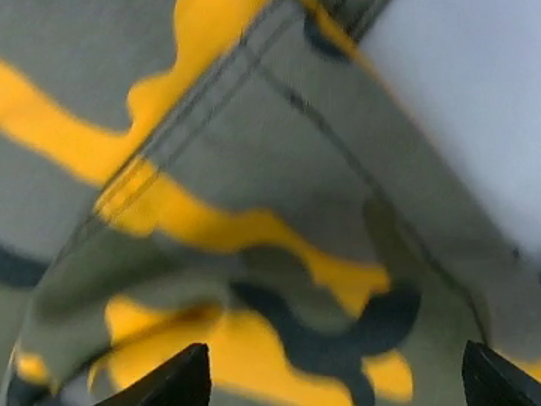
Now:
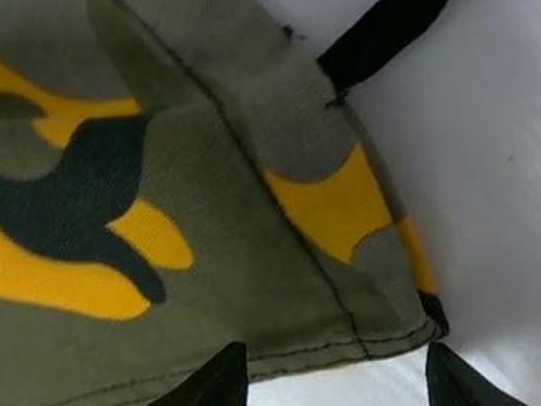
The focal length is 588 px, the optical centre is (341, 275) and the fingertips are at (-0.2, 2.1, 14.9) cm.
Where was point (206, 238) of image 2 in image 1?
[423, 381]
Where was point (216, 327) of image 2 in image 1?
out of view
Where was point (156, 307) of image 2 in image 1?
out of view
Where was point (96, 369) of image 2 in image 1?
out of view
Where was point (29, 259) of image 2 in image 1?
[289, 370]
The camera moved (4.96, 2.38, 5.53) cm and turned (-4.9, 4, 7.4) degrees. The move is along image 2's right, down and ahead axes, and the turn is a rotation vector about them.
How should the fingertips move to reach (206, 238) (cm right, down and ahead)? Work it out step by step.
In image 1: (423, 381)
Lens distortion: small
Corrected for the turn = (423, 381) rotated by (4.9, -4, -7.4) degrees = (390, 321)
Parallax in x = 390 - 206 = 184 px
Pixels from centre = 390 - 341 = 49 px
Depth = (focal length × move right - pixels from centre × move ahead) / parallax = (588 × 4.96 - 49 × 5.53) / 184 = (2916.48 - 270.97) / 184 = 2645.51 / 184 = 14.4 cm
Right of the camera = (x - centre x) × depth / focal length = (206 - 341) × 14.4 / 588 = -3.3 cm
Down from the camera = (y - centre y) × depth / focal length = (238 - 275) × 14.4 / 588 = -0.9 cm
Offset = (right, down, depth) - fingertips = (-3.3, -0.9, 14.4) - (-0.2, 2.1, 14.9) = (-3.1, -3.0, -0.5) cm
Between the fingers? no
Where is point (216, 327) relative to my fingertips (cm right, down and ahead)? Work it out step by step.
In image 1: out of view, so can't triangulate
Estimated depth ≈ 15.1 cm
Right of the camera = (x - centre x) × depth / focal length = (216 - 341) × 15.1 / 588 = -3.2 cm
Down from the camera = (y - centre y) × depth / focal length = (327 - 275) × 15.1 / 588 = 1.3 cm
Offset = (right, down, depth) - fingertips = (-3.2, 1.3, 15.1) - (-0.2, 2.1, 14.9) = (-3.0, -0.8, 0.2) cm
Between the fingers? maybe
